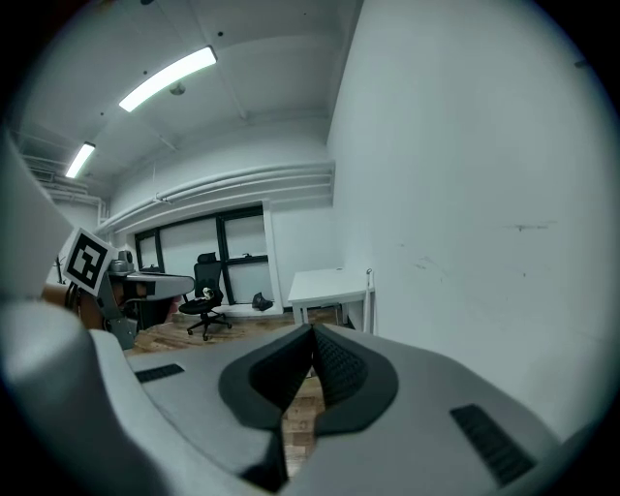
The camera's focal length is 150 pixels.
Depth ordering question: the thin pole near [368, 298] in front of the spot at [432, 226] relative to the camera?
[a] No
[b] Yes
[a]

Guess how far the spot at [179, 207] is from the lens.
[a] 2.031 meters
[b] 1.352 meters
[a]

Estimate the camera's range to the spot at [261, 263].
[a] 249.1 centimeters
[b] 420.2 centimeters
[a]

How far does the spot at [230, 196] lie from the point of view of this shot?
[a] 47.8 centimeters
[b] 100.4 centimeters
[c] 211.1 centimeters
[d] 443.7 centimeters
[c]

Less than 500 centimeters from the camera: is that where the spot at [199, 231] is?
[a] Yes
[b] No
[a]

